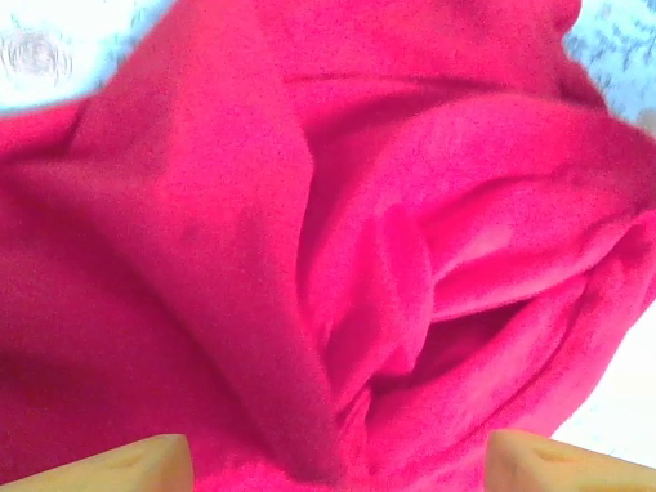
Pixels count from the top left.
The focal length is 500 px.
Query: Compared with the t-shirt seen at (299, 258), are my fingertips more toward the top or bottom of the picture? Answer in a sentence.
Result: The fingertips are nearer the bottom of the picture than the t-shirt seen at (299, 258).
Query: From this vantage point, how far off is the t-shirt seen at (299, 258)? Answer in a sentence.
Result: The z-distance from the camera to the t-shirt seen at (299, 258) is 0.152 metres.
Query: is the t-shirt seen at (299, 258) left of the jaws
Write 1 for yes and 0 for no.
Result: 1
